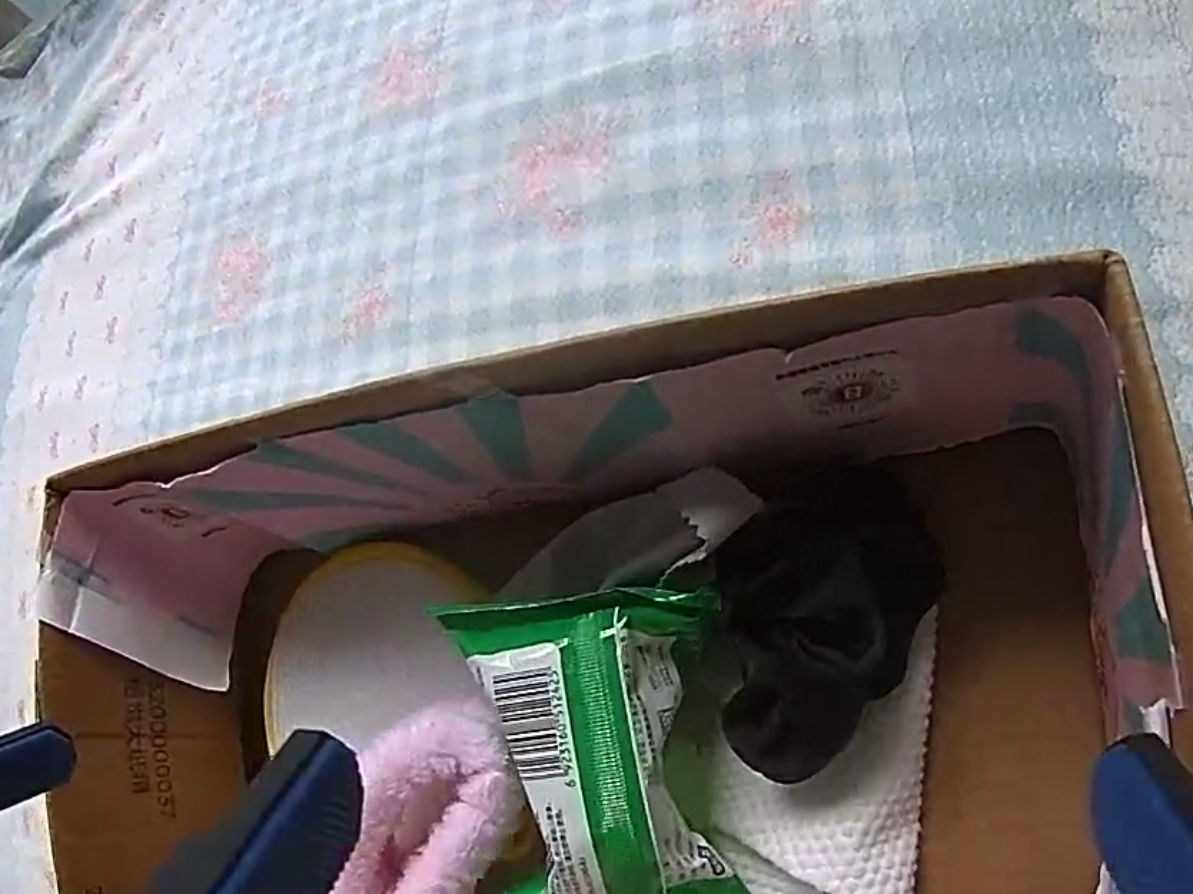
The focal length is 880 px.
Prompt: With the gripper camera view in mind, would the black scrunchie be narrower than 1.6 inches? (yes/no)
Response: no

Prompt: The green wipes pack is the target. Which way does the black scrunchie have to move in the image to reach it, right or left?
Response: left

